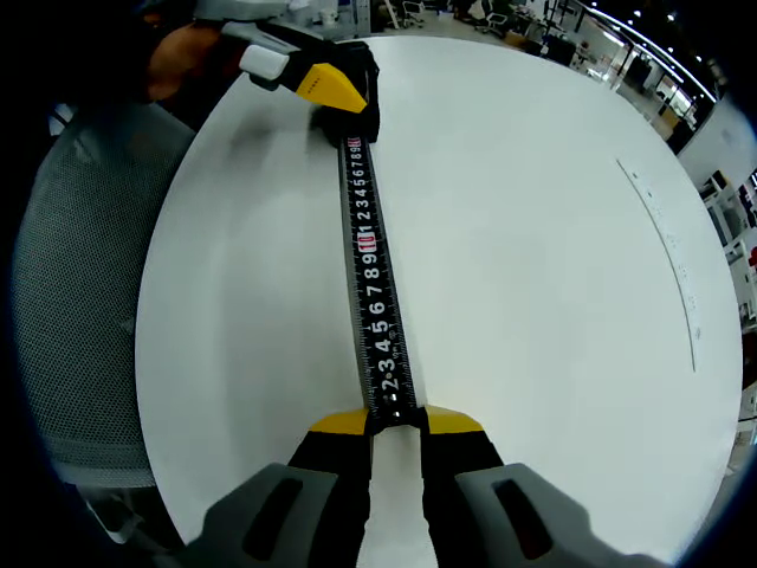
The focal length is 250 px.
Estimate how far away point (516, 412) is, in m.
0.124
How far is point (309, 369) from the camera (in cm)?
13.4
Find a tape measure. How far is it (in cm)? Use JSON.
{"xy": [376, 320], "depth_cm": 12.5}
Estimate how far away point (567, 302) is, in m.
0.144
